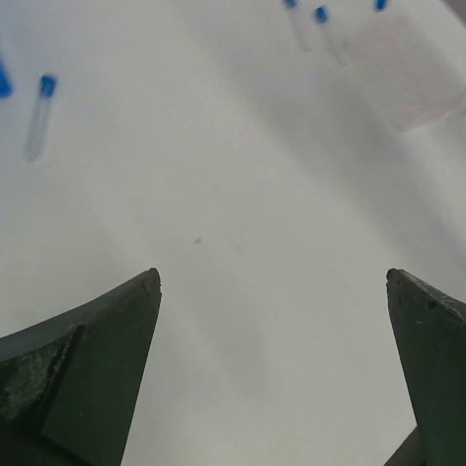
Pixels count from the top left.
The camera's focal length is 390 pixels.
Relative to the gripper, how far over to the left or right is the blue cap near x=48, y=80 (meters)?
0.206 to the left

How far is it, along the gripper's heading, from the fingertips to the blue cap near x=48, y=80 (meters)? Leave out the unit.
0.249

